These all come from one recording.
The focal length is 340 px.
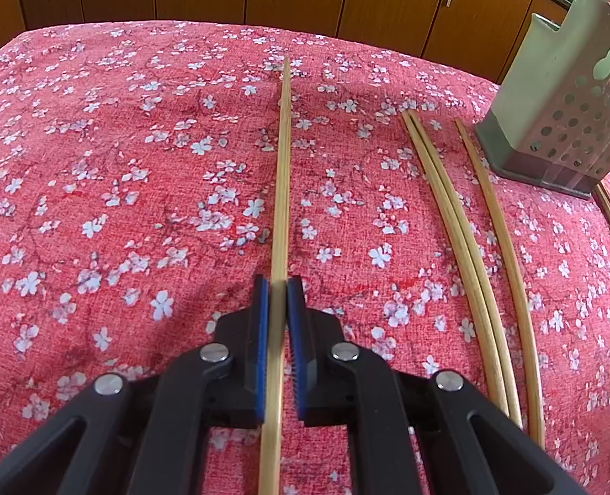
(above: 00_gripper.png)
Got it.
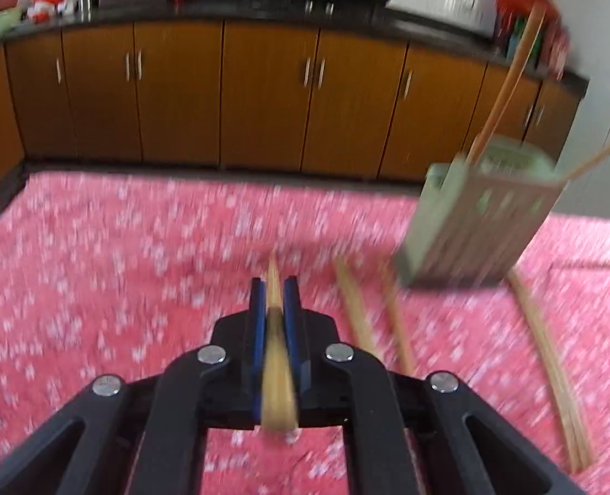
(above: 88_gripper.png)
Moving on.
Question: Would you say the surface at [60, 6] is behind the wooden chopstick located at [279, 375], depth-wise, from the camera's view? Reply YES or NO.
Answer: YES

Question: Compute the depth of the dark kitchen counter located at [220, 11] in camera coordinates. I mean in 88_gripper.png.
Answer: about 105 centimeters

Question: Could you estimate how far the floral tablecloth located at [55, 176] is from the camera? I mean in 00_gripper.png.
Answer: about 14 centimeters

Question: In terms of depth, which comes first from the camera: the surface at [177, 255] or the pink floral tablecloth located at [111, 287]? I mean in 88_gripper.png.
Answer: the pink floral tablecloth located at [111, 287]

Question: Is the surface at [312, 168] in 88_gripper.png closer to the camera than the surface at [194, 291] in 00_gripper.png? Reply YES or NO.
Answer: NO

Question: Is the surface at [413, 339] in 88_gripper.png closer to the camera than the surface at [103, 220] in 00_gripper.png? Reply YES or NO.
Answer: NO

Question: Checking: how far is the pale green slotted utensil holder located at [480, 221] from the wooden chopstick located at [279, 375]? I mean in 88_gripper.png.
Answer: about 24 centimeters

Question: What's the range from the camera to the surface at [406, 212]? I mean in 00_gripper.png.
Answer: about 17 centimeters

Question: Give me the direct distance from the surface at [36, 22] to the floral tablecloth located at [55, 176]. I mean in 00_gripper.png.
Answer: about 170 centimeters

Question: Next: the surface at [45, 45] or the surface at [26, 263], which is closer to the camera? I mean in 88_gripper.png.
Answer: the surface at [26, 263]

